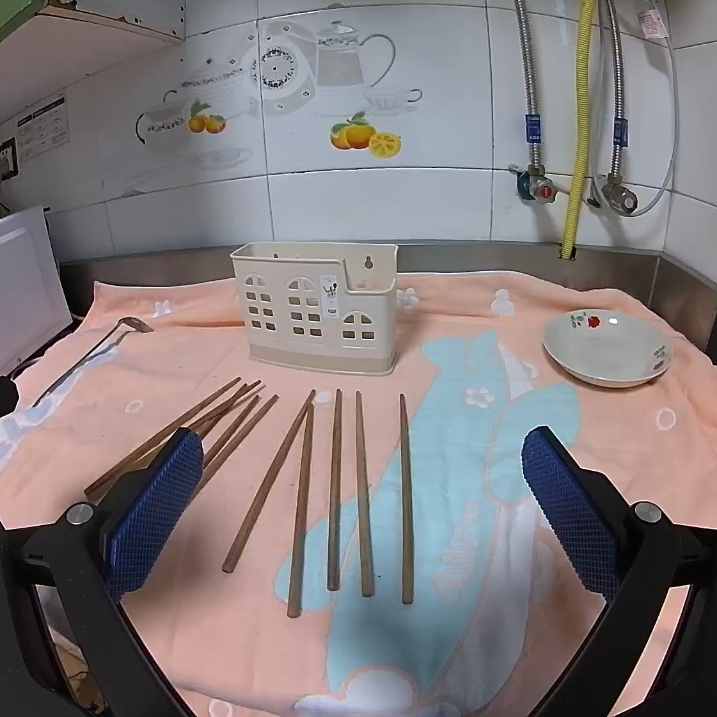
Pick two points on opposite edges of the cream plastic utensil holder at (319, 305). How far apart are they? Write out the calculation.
Actual span ~ 15.5 cm
Edges: (311, 369), (314, 243)
Apparent span = sqrt((314 - 311)**2 + (369 - 243)**2) = 126 px
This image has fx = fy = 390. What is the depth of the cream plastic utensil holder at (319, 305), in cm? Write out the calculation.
Distance from the camera = focal length * actual span / apparent span = 390 * 15.5 / 126 = 48.0 cm
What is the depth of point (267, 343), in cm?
49.1
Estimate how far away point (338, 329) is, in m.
0.450
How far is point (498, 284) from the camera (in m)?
0.553
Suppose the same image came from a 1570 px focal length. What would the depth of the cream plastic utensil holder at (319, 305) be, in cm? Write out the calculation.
Distance from the camera = focal length * actual span / apparent span = 1570 * 15.5 / 126 = 193.1 cm
